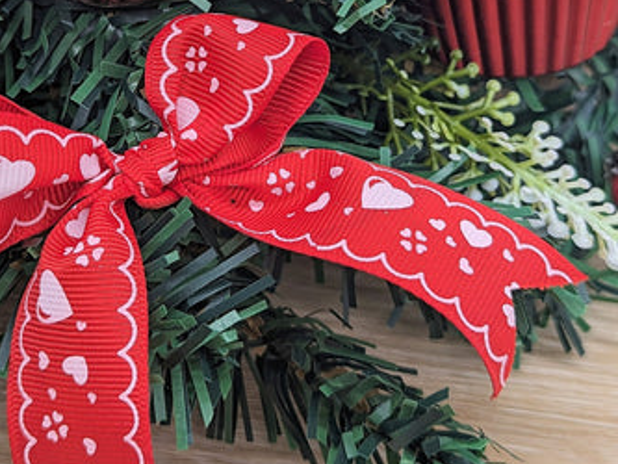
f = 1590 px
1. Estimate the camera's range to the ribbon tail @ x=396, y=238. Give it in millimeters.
335 mm
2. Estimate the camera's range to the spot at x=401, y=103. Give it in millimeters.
382 mm
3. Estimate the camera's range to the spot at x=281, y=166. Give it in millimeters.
340 mm
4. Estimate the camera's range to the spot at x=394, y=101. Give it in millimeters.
380 mm
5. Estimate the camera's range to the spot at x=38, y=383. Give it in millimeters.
320 mm
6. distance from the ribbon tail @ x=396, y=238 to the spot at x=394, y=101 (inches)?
2.1 in
